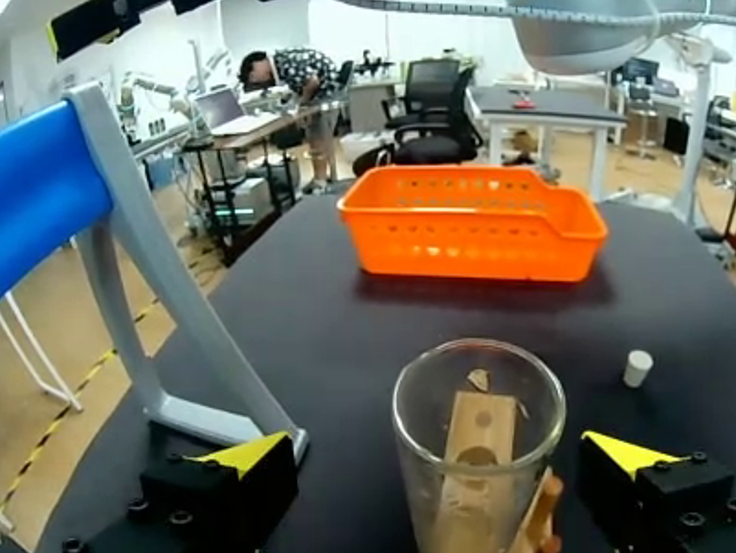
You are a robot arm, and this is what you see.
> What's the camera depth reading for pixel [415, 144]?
2.13 m
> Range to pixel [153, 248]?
0.18 m
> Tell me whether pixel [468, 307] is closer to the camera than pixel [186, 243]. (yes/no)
yes
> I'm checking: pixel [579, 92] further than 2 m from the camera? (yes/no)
yes
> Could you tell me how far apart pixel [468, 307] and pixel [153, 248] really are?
0.30 m
